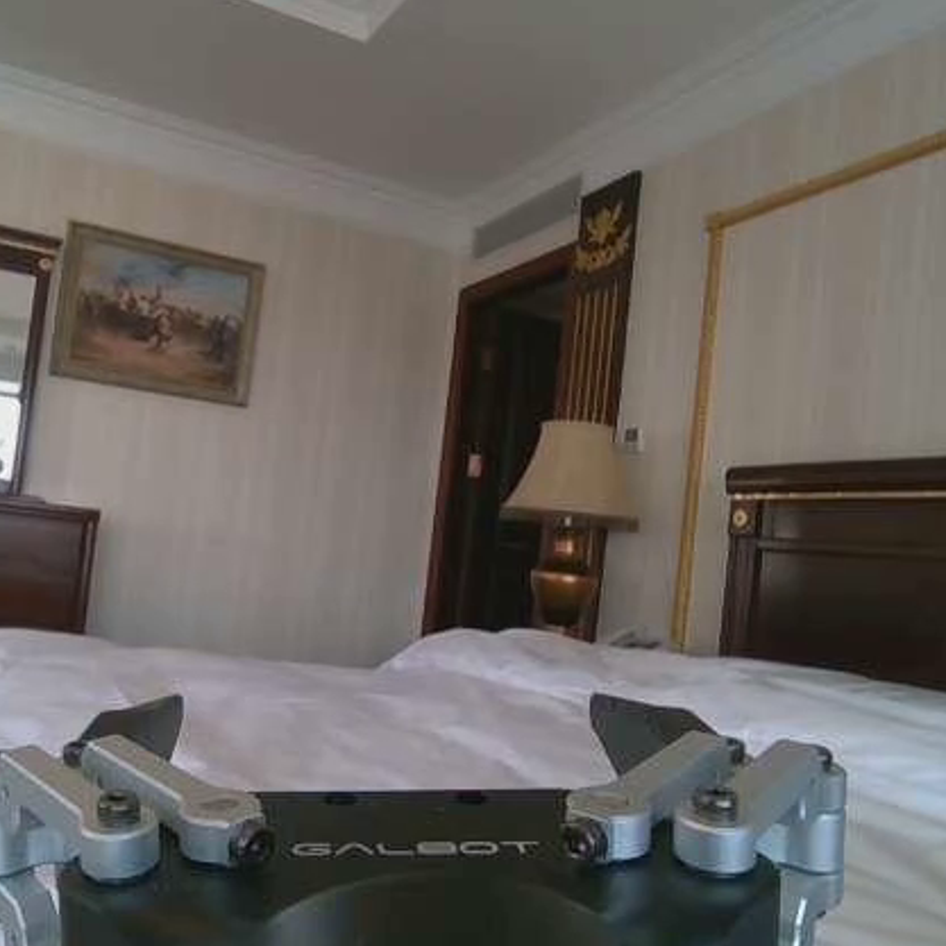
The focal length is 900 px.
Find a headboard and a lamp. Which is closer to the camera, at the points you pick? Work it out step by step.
Headboard: pixel (894, 568), depth ~ 207.1 cm
Lamp: pixel (572, 500), depth ~ 271.1 cm
Comparison: 207.1 < 271.1
Closer: headboard
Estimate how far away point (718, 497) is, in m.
2.61
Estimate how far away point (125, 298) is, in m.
3.53
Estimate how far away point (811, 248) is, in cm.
242.7
